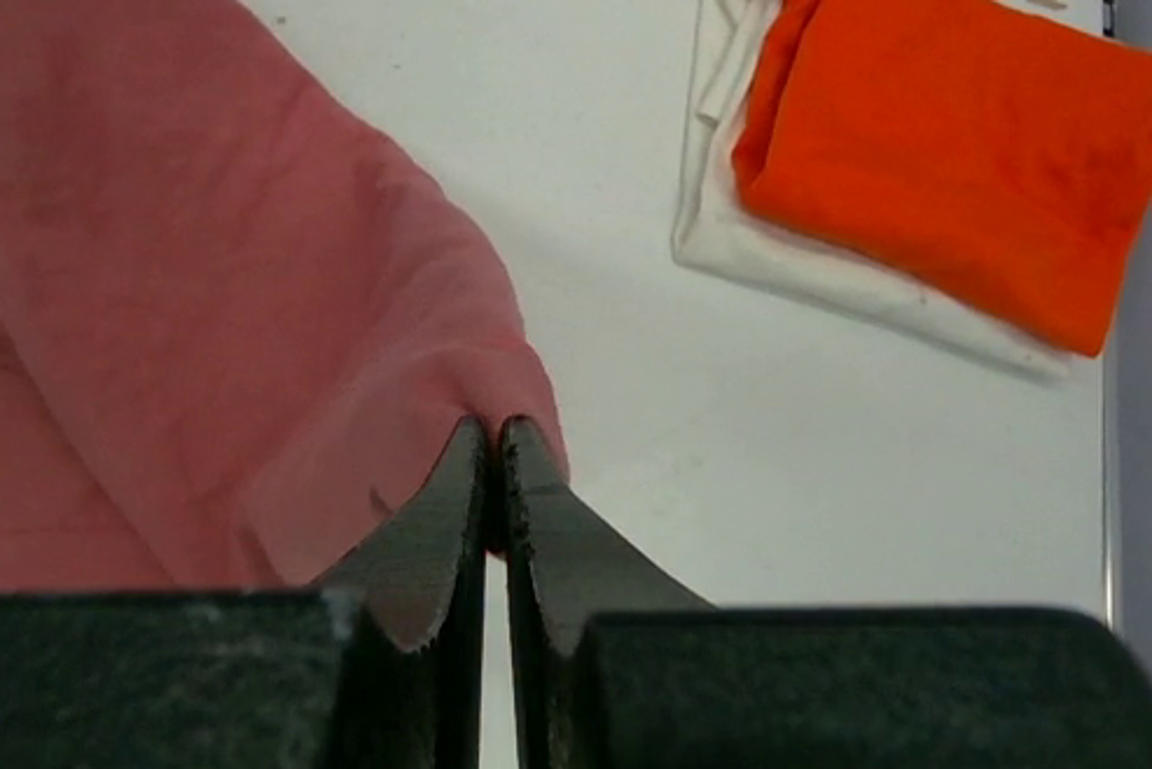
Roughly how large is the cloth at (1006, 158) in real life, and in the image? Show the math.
Real size ≈ 23.5 cm
Edge pixels: (760, 59), (1142, 213)
Size in the image = sqrt((1142 - 760)^2 + (213 - 59)^2) = 412 px
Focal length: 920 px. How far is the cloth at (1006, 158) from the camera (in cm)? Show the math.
Distance = focal length * real size / size in the image = 920 * 23.5 / 412 = 52.5 cm
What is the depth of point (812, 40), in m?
0.52
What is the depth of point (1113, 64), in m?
0.54
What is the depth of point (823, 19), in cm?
52.6
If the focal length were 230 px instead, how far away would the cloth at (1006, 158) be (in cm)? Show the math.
Distance = focal length * real size / size in the image = 230 * 23.5 / 412 = 13.1 cm
